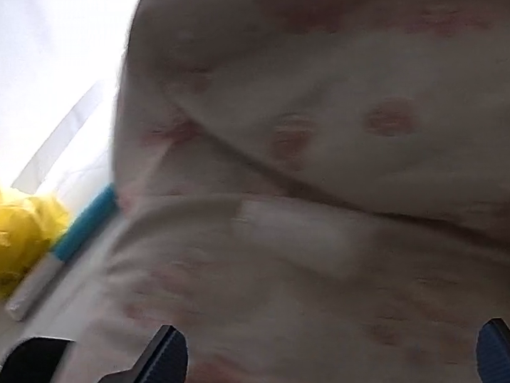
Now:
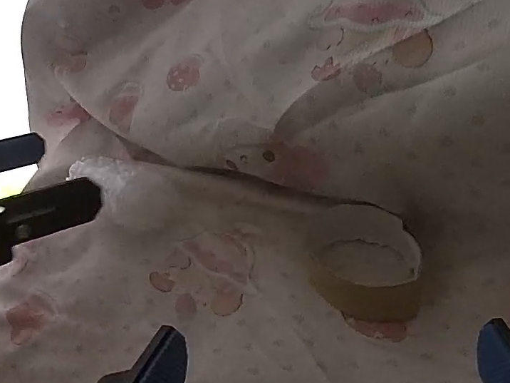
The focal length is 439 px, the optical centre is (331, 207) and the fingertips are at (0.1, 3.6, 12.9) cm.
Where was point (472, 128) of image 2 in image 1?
out of view
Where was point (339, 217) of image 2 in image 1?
out of view
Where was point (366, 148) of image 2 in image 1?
out of view
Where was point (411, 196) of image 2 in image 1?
out of view
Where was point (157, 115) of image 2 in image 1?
[353, 158]
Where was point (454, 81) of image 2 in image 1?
out of view
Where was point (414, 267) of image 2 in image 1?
out of view
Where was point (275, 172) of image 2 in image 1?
[495, 226]
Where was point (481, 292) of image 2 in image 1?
out of view
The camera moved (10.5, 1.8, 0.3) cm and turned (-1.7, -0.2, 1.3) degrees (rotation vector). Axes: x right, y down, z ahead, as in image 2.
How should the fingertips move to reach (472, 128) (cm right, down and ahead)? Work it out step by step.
Same point in image 1: out of view, so can't triangulate
Depth by eye ≈ 13.1 cm
Right of the camera ≈ 4.4 cm
Down from the camera ≈ -2.5 cm
From the fingertips = (right, down, depth) − fingertips = (4.4, -2.5, 13.1) − (0.1, 3.6, 12.9) = (4.3, -6.1, 0.2) cm
If I closed now, would that point be between the fingertips? no
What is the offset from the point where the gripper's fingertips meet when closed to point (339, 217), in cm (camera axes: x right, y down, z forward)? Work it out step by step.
Same point in image 1: out of view, so can't triangulate
Depth by eye ≈ 19.4 cm
Right of the camera = (x − centre x) × depth / focal length = (339 − 331) × 19.4 / 439 = 0.4 cm
Down from the camera = (y − centre y) × depth / focal length = (217 − 207) × 19.4 / 439 = 0.4 cm
From the fingertips = (right, down, depth) − fingertips = (0.4, 0.4, 19.4) − (0.1, 3.6, 12.9) = (0.3, -3.2, 6.5) cm
If I closed now, would that point be between the fingertips? no
